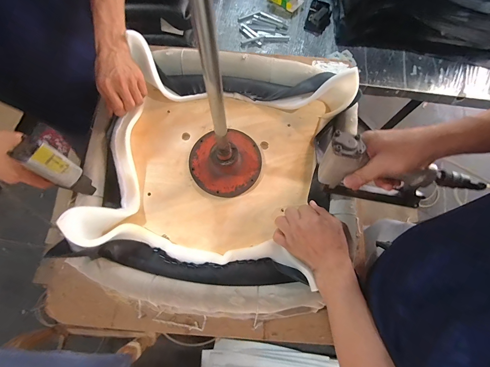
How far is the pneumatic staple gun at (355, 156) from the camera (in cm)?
44.0
